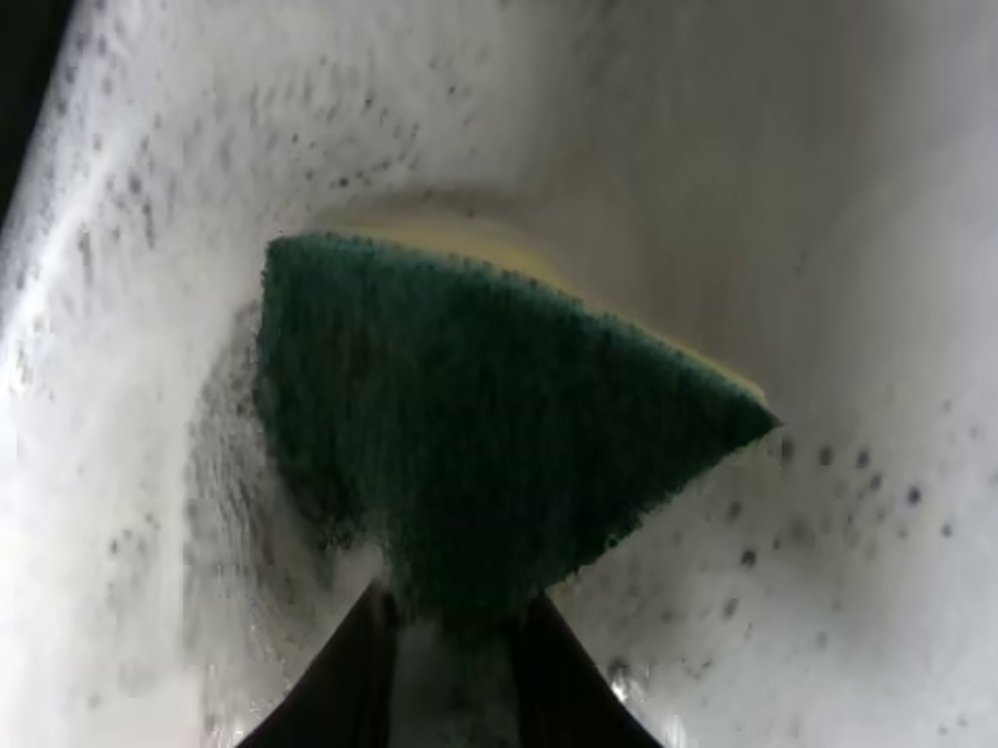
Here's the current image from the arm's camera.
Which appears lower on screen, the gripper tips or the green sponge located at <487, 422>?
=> The gripper tips
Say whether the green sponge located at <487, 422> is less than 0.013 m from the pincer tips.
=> No
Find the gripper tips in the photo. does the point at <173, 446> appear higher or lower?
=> Higher
